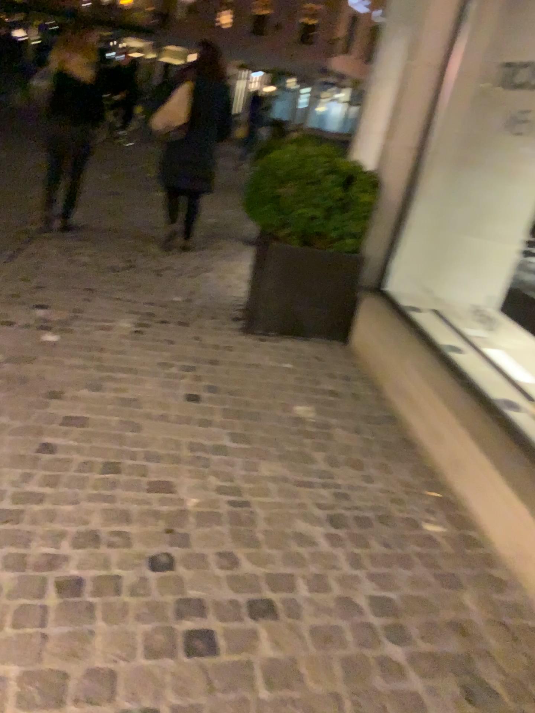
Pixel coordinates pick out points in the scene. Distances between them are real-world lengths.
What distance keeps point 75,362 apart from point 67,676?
5.56ft

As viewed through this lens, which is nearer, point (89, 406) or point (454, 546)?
point (454, 546)

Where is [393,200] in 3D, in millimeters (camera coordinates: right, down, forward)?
(798, -936, 3701)

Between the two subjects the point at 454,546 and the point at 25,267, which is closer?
the point at 454,546

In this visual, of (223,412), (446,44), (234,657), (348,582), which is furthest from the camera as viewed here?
(446,44)

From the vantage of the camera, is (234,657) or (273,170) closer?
(234,657)

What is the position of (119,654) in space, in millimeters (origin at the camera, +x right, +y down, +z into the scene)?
(-351, 732, 1402)

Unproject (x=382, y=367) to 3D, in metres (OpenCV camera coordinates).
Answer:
(0.63, 0.10, 3.23)

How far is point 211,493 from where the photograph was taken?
2.06 meters

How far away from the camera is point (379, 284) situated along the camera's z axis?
394cm

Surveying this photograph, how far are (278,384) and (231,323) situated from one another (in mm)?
848

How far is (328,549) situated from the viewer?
190 centimetres

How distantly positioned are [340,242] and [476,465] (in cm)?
170

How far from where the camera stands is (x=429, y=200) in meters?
3.77

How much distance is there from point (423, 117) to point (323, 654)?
3.10m

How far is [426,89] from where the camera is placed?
347 centimetres

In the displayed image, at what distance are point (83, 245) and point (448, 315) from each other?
299cm

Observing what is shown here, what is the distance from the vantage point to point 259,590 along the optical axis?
1.67 meters

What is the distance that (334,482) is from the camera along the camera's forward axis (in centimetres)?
228

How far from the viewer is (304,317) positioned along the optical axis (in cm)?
366

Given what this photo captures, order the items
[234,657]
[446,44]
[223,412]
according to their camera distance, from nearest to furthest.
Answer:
[234,657] < [223,412] < [446,44]

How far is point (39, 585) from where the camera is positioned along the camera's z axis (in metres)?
1.56

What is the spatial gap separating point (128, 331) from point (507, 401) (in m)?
2.00
